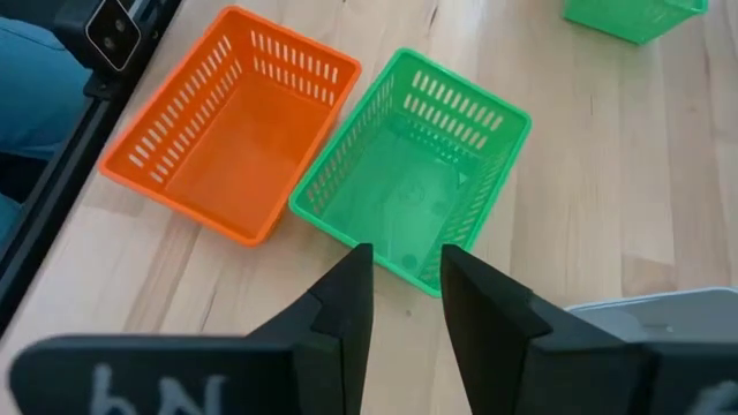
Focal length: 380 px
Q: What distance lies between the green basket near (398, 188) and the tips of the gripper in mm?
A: 198
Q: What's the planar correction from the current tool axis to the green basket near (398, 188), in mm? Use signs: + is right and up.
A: [13, -36]
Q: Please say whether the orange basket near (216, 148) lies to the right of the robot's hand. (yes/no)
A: no
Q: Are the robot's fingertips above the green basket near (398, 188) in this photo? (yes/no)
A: no
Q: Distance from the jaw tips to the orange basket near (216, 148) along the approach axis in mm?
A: 198
